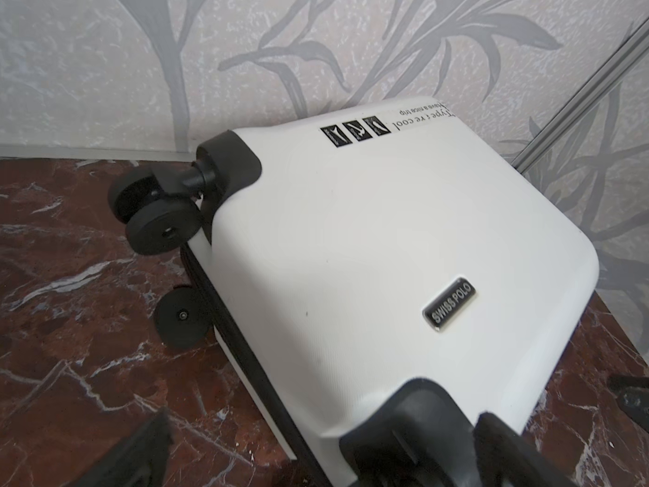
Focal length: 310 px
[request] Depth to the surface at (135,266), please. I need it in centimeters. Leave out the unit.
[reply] 39.2
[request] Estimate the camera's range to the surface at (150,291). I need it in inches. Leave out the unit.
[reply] 15.0
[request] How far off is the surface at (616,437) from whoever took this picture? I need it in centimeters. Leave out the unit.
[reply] 46.6
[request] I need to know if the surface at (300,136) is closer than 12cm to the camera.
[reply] no
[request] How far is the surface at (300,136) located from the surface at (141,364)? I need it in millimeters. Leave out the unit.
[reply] 283
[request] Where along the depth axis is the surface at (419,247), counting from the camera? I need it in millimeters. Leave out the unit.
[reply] 240
